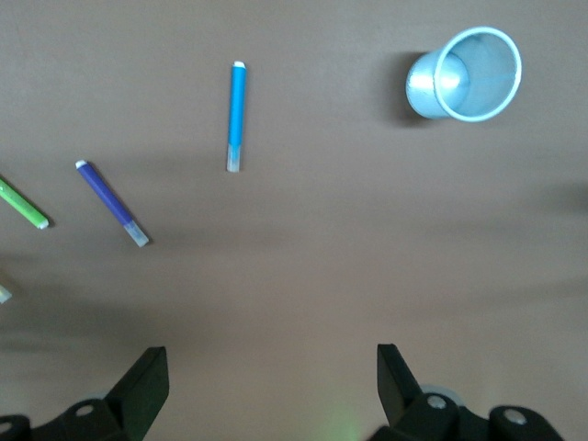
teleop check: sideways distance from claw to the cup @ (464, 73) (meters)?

0.225 meters to the right

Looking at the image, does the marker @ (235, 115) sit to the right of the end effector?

No

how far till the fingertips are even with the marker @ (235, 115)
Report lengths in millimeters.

About 293 millimeters

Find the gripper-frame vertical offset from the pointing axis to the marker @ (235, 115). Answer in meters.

0.158 meters up

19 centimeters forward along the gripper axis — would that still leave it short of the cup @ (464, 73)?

Yes

